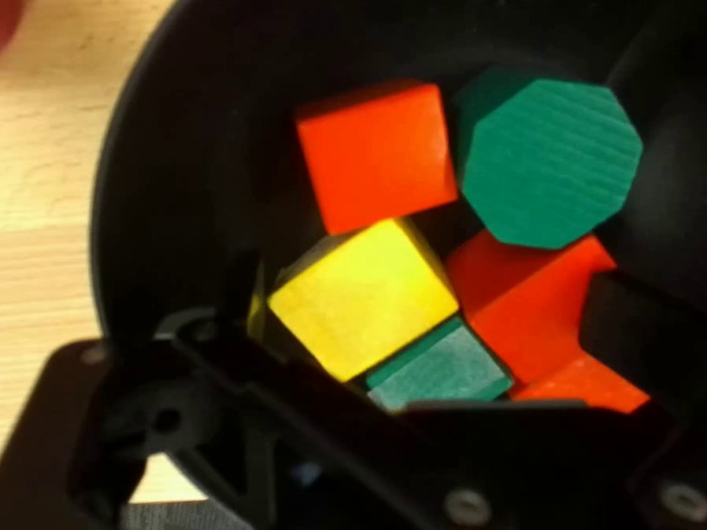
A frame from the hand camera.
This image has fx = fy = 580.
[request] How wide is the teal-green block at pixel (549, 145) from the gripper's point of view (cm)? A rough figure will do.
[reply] 4 centimetres
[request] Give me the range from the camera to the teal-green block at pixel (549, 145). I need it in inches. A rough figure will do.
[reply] 5 inches
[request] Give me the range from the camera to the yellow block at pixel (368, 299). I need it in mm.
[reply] 155 millimetres
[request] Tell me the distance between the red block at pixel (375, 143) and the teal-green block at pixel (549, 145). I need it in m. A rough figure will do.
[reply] 0.04 metres
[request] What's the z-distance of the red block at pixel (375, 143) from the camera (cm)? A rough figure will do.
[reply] 14 centimetres
